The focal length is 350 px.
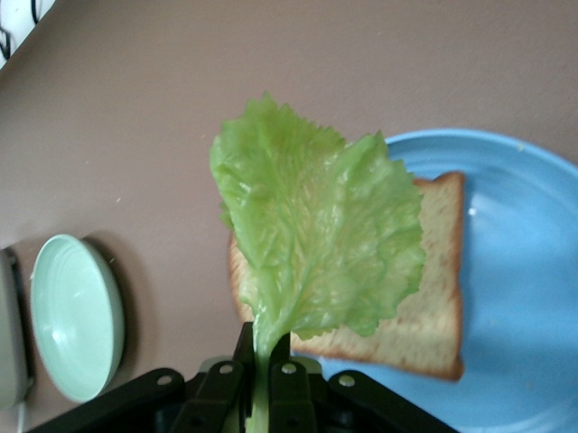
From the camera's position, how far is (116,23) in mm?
403

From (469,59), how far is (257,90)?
0.527 feet

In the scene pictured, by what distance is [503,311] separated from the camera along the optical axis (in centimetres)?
19.4

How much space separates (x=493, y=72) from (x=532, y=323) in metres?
0.14

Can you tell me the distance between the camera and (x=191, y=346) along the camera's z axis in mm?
351

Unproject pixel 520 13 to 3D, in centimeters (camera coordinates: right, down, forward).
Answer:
(12.8, -11.4, 19.3)

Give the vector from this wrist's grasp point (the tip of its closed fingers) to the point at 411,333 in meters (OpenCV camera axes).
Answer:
(0.080, 0.007, 0.037)

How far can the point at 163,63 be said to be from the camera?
0.36m

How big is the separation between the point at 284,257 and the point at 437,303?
0.11 meters

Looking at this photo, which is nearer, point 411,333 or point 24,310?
point 411,333

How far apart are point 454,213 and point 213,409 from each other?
0.509 feet

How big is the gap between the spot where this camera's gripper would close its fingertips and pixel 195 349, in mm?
214

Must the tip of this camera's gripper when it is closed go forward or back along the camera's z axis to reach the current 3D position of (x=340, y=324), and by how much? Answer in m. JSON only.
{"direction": "back", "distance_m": 0.027}

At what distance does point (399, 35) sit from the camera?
22.9 centimetres

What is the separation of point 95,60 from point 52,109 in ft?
0.41

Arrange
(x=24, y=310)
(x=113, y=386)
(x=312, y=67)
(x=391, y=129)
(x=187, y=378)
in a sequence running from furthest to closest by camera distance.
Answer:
(x=24, y=310), (x=113, y=386), (x=187, y=378), (x=312, y=67), (x=391, y=129)

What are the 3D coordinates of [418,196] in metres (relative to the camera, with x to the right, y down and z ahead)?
(0.050, -0.009, 0.138)

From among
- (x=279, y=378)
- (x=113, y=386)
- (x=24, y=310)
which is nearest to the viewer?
(x=279, y=378)

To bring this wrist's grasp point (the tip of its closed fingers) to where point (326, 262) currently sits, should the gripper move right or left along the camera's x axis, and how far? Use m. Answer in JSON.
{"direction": "right", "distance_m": 0.024}

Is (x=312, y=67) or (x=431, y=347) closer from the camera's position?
(x=431, y=347)

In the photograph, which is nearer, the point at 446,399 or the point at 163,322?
the point at 446,399

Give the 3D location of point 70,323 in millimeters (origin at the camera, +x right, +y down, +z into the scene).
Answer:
(-301, 144, 472)

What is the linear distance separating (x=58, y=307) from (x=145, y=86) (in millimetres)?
336

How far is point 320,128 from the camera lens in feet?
0.43

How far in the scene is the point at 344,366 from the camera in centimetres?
23.6

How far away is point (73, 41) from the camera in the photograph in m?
0.46

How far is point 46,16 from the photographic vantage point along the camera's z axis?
499 mm
